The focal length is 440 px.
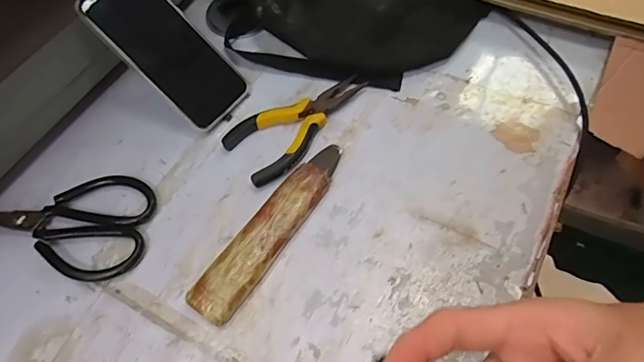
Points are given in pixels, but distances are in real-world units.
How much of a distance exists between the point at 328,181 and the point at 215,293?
5.38 inches

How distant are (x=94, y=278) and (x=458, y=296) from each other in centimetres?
30.6

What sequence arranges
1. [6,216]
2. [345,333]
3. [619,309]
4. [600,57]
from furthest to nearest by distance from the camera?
1. [600,57]
2. [6,216]
3. [345,333]
4. [619,309]

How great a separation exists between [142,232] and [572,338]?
0.341 metres

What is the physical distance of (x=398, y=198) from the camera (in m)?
0.409

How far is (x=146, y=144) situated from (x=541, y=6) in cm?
44.0

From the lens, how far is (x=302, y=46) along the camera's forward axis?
1.524 ft

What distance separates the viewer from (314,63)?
47.2 centimetres

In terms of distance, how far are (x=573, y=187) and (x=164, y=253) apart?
108.7 centimetres

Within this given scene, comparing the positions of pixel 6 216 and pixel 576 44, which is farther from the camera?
pixel 576 44

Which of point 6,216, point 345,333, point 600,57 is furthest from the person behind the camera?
point 600,57

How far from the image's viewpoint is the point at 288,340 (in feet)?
1.156

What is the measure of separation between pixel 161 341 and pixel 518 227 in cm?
31.6

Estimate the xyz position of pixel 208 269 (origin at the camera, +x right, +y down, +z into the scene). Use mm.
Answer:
(-94, 73, 367)

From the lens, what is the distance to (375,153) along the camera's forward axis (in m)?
0.431

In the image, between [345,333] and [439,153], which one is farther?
[439,153]

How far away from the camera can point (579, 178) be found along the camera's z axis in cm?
116.8

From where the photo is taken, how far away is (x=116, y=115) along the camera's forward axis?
0.471m

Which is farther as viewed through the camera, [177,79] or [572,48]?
[572,48]

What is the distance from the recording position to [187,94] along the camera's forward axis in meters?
0.436

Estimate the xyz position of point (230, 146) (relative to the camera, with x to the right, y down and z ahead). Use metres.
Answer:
(-0.090, -0.034, 0.438)

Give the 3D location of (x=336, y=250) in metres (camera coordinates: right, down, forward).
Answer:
(0.013, 0.061, 0.387)

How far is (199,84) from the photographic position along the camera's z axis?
443 millimetres
